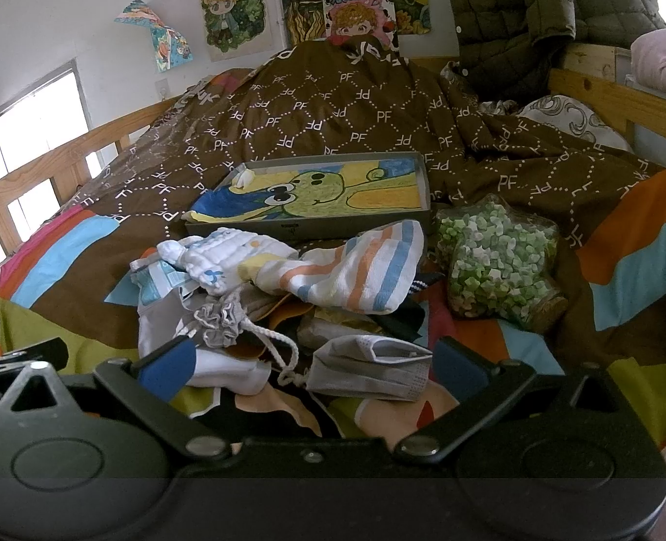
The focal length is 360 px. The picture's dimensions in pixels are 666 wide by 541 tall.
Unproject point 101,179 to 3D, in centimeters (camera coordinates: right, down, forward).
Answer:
(-44.4, -17.3, 58.2)

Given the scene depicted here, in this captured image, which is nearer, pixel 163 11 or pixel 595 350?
pixel 595 350

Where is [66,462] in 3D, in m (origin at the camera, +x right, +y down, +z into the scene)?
(-0.044, 0.033, 0.042)

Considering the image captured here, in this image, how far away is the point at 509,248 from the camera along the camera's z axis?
347 mm

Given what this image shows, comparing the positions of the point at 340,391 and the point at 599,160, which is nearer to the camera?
the point at 340,391

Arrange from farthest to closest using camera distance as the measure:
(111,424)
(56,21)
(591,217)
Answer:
(56,21), (591,217), (111,424)

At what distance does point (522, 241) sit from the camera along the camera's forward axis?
0.346m

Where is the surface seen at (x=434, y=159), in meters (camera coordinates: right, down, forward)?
(0.193, -0.208, 0.646)

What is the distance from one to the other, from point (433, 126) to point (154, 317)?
652 millimetres

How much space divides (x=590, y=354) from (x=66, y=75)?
2.141 meters

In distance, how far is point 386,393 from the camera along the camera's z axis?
0.880 ft

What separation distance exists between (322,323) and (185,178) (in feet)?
1.484

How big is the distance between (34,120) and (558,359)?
94.59 inches

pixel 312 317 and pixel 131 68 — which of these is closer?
pixel 312 317

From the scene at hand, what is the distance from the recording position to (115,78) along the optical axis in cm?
127.6

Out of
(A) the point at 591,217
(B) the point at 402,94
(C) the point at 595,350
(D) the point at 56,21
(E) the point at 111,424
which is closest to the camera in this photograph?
(E) the point at 111,424

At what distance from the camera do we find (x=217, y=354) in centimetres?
30.2

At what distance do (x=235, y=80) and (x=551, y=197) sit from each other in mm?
1118

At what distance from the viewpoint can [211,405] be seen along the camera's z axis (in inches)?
10.51

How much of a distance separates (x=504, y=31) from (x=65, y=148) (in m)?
1.123

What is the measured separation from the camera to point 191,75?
1261 mm

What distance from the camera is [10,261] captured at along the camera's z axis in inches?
14.03

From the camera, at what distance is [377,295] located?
0.277 meters
